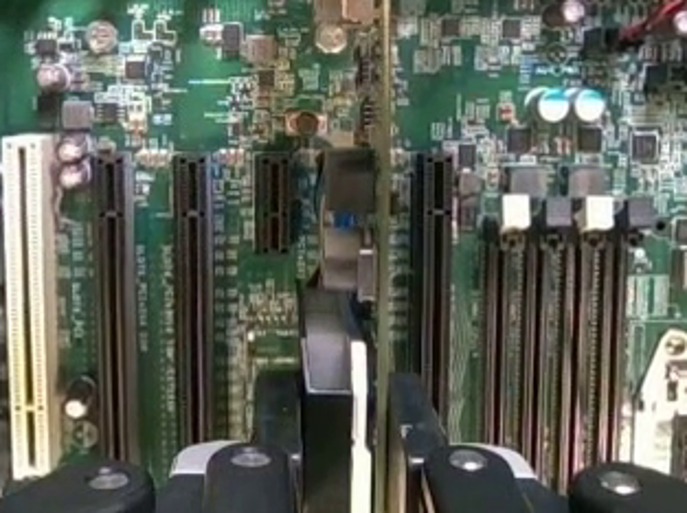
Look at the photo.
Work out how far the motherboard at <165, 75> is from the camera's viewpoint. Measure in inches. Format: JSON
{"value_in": 8.5}
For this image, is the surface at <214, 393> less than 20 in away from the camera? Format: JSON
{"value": true}
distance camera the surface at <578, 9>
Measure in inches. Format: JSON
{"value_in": 8.5}
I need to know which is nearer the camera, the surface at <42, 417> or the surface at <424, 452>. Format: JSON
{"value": "surface at <424, 452>"}
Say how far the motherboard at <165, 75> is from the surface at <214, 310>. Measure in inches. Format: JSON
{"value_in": 2.4}
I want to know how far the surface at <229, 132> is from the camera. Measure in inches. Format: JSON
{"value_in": 8.6}
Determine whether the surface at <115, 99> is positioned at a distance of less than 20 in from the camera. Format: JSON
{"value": true}
